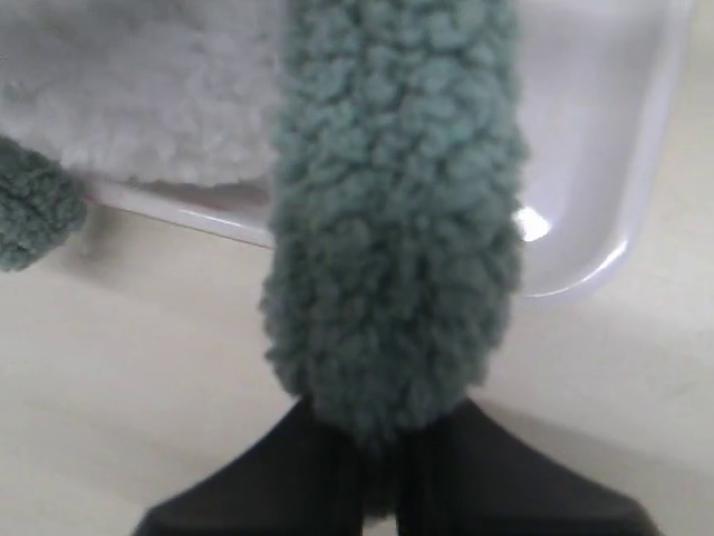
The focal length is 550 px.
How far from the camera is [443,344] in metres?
0.083

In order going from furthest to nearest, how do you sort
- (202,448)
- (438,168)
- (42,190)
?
(202,448) → (42,190) → (438,168)

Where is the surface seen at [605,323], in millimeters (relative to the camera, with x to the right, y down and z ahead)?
(74, 23, 166)

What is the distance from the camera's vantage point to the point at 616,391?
0.164m

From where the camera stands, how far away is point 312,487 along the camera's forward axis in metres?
0.061

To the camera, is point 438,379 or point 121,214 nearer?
point 438,379

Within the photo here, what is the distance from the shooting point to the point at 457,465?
0.066 meters

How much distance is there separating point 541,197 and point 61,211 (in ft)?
0.478

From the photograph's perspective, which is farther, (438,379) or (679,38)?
(679,38)

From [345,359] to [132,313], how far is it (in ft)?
0.440

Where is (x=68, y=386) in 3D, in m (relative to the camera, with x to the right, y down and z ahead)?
(-0.101, 0.049, 0.196)

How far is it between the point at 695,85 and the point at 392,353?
0.142 m

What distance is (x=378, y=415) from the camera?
0.271 feet

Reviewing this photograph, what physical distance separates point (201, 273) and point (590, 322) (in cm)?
12.6

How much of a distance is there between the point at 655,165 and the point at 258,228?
125 mm

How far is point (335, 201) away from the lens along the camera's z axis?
0.271 feet

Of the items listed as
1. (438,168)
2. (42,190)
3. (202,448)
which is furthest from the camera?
(202,448)

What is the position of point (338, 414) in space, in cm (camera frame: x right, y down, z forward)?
(-0.3, 2.5, 8.1)

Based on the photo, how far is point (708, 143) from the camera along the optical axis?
0.164 meters

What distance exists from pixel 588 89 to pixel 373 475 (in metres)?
0.136

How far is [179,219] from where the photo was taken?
0.628 ft

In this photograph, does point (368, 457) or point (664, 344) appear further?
point (664, 344)

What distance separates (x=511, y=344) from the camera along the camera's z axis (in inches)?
6.69
